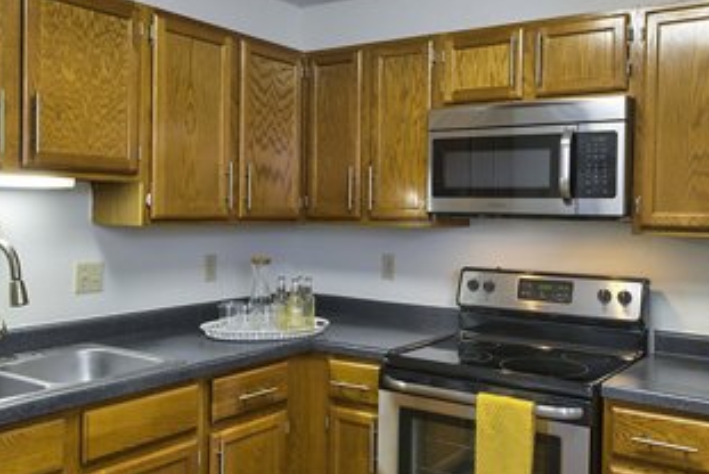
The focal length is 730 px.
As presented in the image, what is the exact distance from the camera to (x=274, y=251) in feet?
11.9

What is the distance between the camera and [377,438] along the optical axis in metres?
2.63

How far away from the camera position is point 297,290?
3.07 m

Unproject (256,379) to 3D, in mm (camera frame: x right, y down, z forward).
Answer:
(-354, 515, 2622)

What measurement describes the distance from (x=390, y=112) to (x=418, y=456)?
52.7 inches

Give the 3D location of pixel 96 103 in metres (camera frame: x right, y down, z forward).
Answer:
(-0.83, -0.43, 2.37)

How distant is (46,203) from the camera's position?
2605 millimetres

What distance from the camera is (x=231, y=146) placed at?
287 cm

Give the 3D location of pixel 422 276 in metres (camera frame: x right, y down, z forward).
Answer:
(0.30, 0.18, 3.25)

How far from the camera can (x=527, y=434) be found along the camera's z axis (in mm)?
2239

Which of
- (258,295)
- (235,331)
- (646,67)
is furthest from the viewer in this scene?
(258,295)

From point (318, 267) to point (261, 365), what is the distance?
0.99 metres

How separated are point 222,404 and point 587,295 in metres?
1.39

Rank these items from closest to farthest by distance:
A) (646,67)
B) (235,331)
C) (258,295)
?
(646,67) → (235,331) → (258,295)

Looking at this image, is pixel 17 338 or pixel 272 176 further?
pixel 272 176

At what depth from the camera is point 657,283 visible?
2684 millimetres

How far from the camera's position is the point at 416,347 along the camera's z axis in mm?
2726

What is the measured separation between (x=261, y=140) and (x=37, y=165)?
100 centimetres

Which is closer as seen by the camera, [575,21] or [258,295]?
[575,21]

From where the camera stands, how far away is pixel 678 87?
2.36m

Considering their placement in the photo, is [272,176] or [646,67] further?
[272,176]

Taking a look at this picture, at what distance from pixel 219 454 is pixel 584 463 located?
3.89 feet

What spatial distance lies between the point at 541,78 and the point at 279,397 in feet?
4.95
